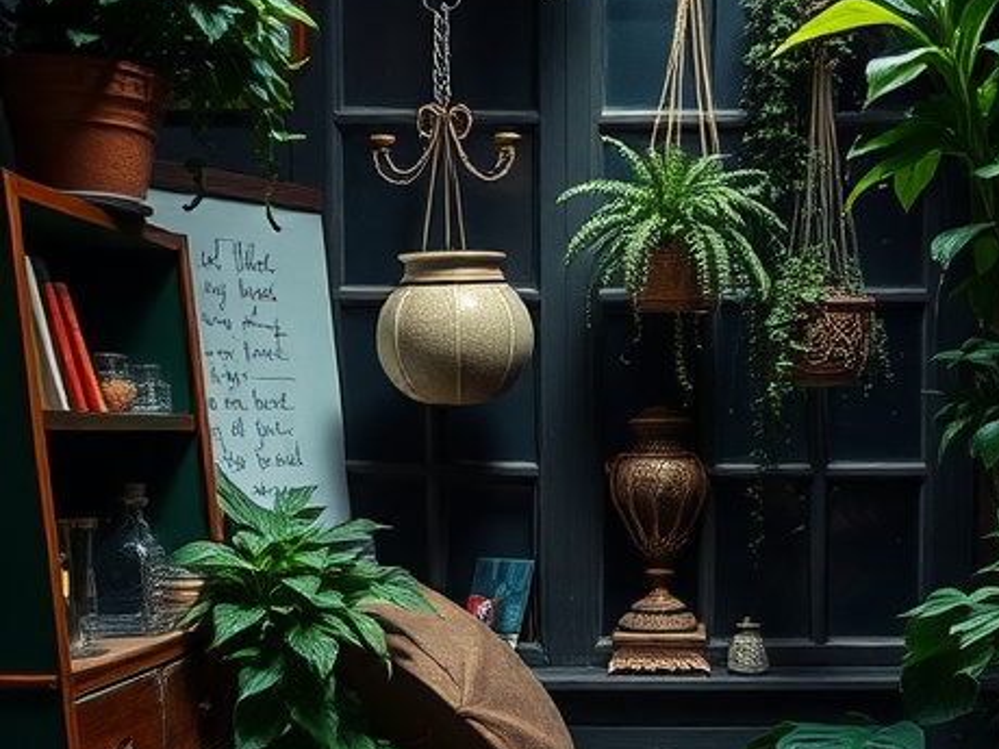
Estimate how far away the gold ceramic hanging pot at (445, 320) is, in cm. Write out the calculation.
Edge pixels: (375, 331), (534, 331)
Physical size ≈ 30.1 cm
Size in pixels = 534 − 375 = 159 px
Focal length ≈ 1780 px
Distance from the camera = focal length × physical size ÷ size in pixels = 1780 × 30.1 ÷ 159 = 337.0 cm
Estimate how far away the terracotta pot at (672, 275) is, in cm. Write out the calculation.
Edge pixels: (634, 306), (711, 306)
Physical size ≈ 14.7 cm
Size in pixels = 711 − 634 = 77 px
Distance from the camera = focal length × physical size ÷ size in pixels = 1780 × 14.7 ÷ 77 = 339.8 cm
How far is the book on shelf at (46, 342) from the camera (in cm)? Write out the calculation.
Edge pixels: (34, 262), (55, 411)
Physical size ≈ 21.3 cm
Size in pixels = √((55 − 34)² + (411 − 262)²) = 150 px
Distance from the camera = focal length × physical size ÷ size in pixels = 1780 × 21.3 ÷ 150 = 252.8 cm
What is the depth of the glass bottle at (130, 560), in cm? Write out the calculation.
Edge pixels: (130, 483), (130, 635)
Physical size ≈ 23.8 cm
Size in pixels = 635 − 483 = 152 px
Distance from the camera = focal length × physical size ÷ size in pixels = 1780 × 23.8 ÷ 152 = 278.7 cm
